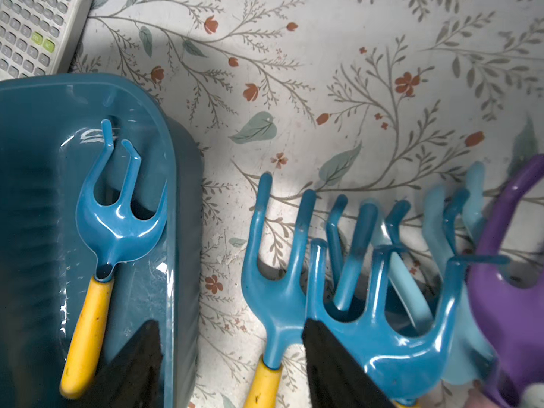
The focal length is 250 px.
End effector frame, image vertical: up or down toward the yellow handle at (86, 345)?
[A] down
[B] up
A
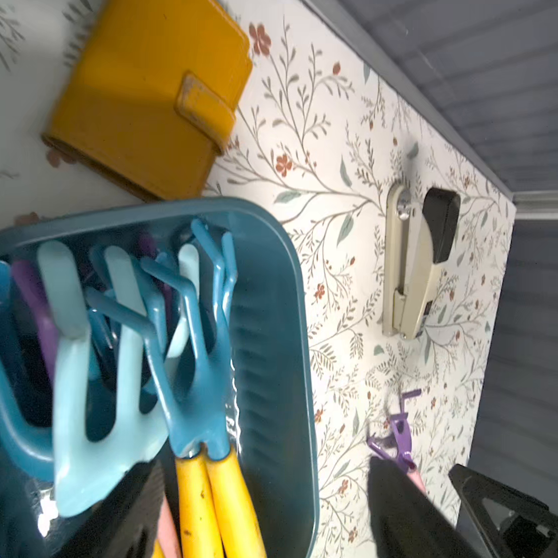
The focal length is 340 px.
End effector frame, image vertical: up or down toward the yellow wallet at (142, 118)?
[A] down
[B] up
B
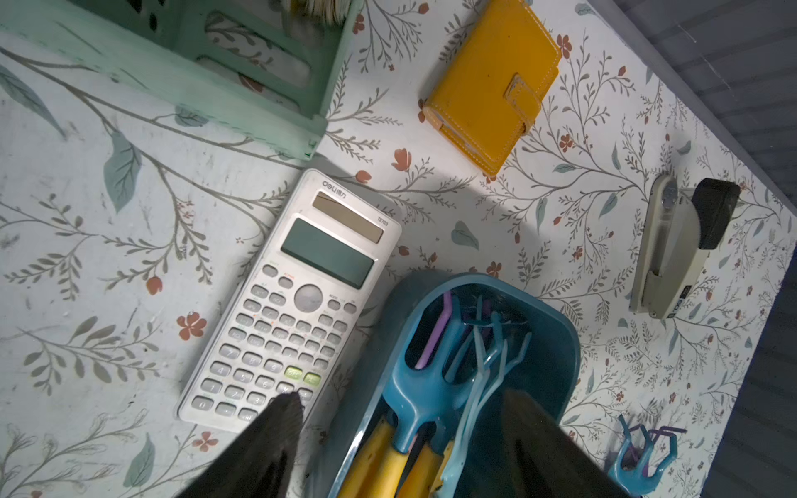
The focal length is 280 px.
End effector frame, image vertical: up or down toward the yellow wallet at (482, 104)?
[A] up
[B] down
A
